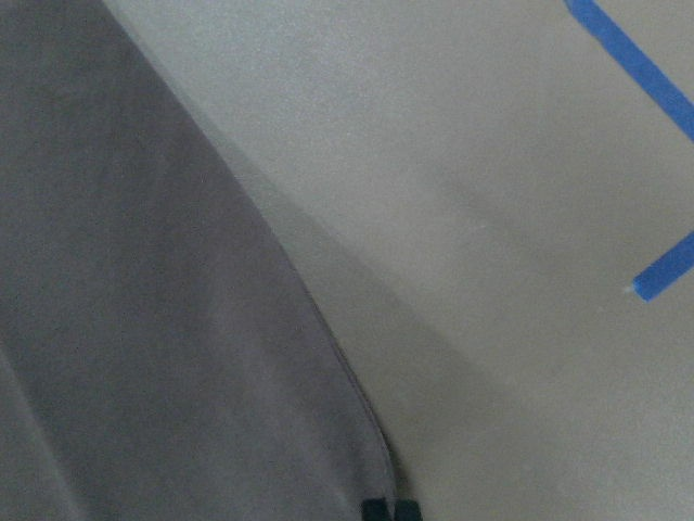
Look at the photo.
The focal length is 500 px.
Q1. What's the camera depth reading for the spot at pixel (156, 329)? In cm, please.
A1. ~21.1 cm

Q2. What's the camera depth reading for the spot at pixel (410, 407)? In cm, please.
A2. ~19.7 cm

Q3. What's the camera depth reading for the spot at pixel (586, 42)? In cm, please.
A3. ~20.4 cm

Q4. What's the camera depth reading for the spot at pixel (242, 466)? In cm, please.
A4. ~20.1 cm

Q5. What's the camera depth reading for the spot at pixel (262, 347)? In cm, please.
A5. ~20.6 cm

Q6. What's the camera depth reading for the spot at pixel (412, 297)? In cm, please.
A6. ~20.1 cm

